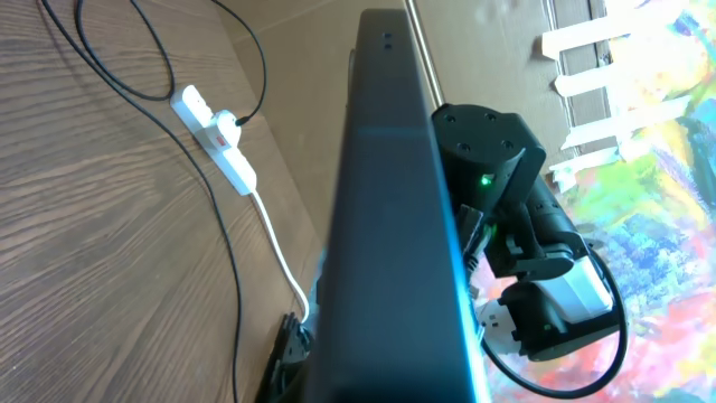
What distance separates the spot at (612, 105) from the camera?
Answer:
Roughly 928 mm from the viewpoint.
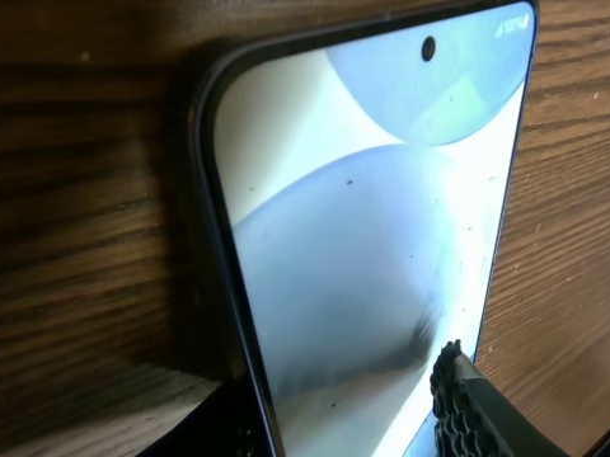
What distance separates the spot at (121, 344) from the camera?
Answer:
Roughly 77 mm from the viewpoint.
